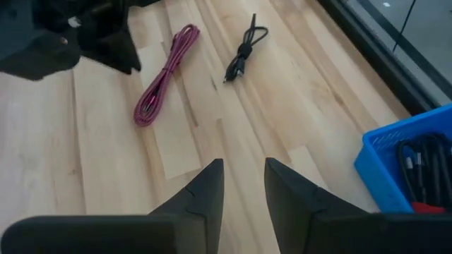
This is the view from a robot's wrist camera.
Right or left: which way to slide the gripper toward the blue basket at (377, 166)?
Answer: right
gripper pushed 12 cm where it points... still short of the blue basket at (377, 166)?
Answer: no
